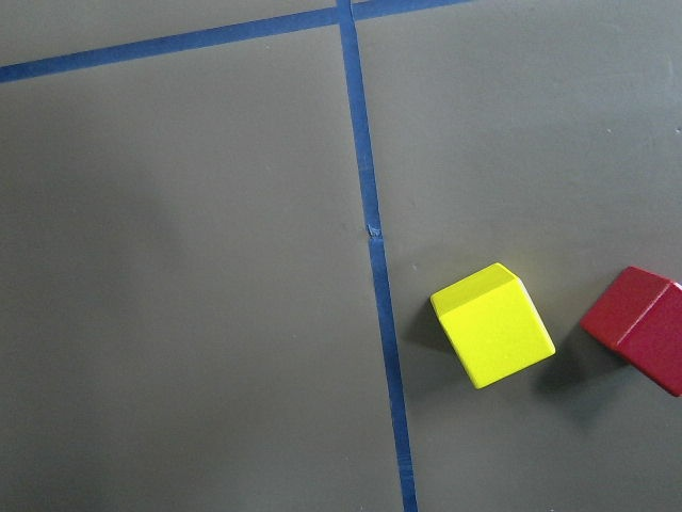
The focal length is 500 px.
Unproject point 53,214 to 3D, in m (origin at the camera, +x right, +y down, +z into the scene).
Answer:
(-0.191, -0.029, 0.329)

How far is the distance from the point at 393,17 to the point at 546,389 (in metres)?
0.255

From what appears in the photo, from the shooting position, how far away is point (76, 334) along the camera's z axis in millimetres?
341

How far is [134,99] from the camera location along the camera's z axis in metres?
0.314

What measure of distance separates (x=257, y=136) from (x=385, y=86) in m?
0.085

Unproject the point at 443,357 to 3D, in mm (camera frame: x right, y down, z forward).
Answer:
(68, 66, 328)

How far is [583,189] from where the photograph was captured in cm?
30.6

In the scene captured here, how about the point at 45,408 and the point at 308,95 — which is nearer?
the point at 308,95

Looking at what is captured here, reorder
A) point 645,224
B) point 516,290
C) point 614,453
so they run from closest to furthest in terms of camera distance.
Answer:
point 516,290 < point 645,224 < point 614,453

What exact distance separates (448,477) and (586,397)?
10.7cm

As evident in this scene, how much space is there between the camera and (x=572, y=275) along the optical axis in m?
0.315

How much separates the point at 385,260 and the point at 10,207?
252mm

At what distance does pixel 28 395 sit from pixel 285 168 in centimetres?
24.5

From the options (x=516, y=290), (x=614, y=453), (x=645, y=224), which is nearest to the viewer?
(x=516, y=290)

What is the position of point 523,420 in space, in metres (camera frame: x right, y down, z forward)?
(0.122, 0.108, 0.332)

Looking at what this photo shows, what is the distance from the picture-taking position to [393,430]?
1.111ft

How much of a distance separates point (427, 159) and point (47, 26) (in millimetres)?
253

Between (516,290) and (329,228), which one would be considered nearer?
(516,290)

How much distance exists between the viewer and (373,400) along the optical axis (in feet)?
1.102

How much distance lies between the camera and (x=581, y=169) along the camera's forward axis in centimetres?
30.4

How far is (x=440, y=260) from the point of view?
0.318 m

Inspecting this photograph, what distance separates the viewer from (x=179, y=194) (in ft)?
1.055

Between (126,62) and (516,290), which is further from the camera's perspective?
(126,62)
